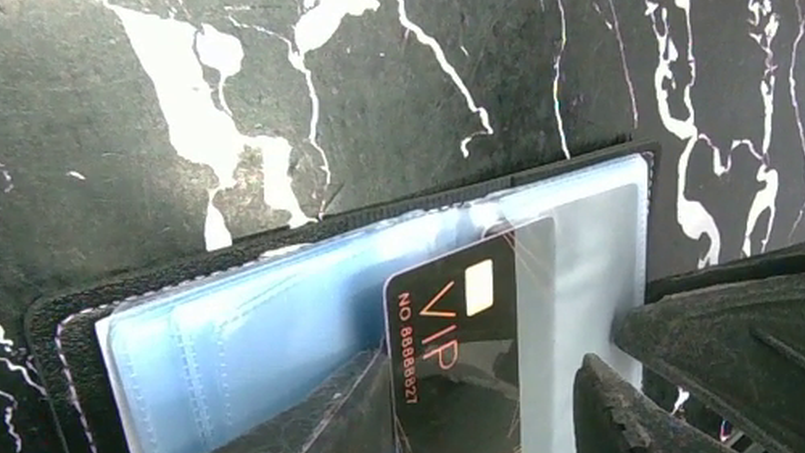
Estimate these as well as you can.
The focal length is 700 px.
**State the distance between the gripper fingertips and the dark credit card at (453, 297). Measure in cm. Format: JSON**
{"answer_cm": 1.6}

